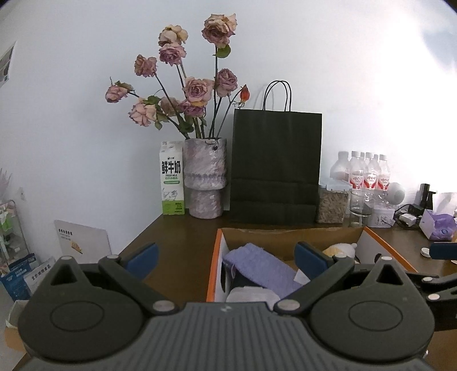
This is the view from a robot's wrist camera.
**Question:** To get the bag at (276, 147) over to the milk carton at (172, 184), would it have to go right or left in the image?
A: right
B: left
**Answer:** B

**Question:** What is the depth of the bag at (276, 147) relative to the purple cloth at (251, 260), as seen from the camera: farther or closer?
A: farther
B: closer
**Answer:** A

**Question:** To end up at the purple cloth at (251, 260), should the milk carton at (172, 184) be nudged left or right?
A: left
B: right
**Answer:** B

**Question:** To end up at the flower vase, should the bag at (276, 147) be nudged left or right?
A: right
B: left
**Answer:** B

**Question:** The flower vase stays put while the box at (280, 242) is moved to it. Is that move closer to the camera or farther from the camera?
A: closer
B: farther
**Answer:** B

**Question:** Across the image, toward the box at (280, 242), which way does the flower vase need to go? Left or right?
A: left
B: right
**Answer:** B

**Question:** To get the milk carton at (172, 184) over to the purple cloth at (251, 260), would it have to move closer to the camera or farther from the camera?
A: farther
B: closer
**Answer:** B

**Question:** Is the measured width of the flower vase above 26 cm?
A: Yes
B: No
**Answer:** B

